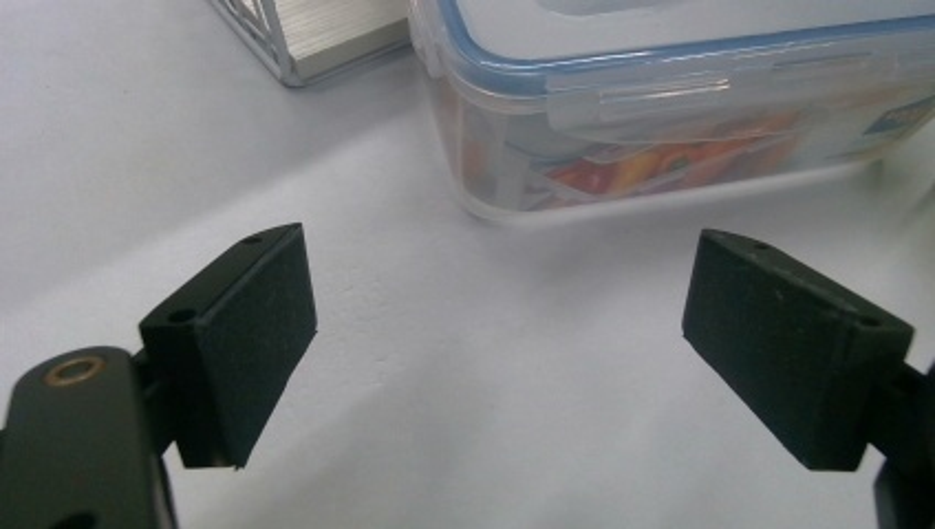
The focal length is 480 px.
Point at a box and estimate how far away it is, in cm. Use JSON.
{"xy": [309, 38], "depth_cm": 20.0}
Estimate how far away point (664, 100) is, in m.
0.122
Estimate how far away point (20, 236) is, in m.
0.160
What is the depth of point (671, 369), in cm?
14.5
